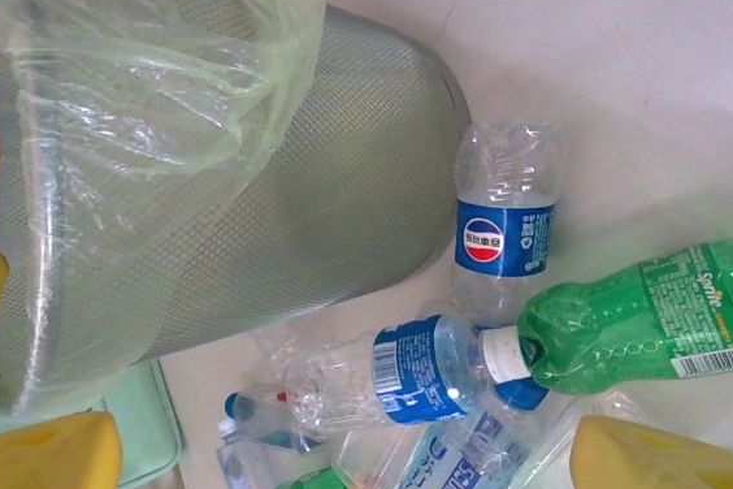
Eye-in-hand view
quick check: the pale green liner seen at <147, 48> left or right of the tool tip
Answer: Left
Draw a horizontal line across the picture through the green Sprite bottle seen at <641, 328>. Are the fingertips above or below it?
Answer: Below
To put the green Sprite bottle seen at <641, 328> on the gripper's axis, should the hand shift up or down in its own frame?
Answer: Down
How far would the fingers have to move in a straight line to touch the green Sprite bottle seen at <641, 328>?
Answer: 21 centimetres
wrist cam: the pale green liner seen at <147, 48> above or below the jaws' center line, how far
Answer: 6 centimetres up
